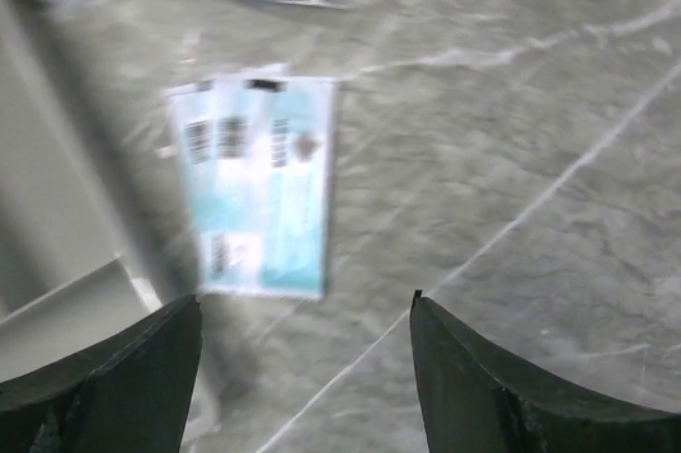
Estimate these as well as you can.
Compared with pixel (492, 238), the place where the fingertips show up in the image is lower.
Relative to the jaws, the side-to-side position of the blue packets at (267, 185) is 0.8 inches left.
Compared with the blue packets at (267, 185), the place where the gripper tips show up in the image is lower.
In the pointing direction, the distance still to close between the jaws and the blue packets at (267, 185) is 3.6 inches.
